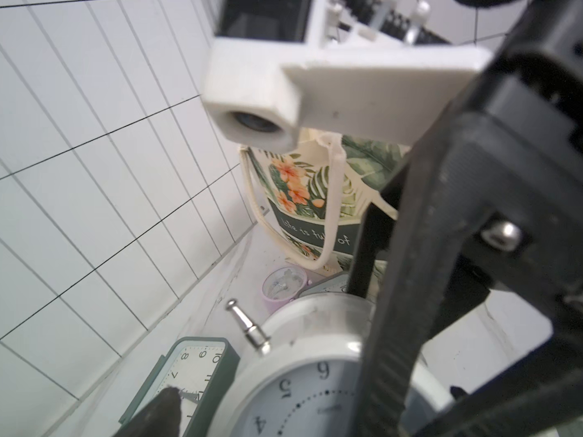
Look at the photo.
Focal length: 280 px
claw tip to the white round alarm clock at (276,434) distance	0.014 meters.
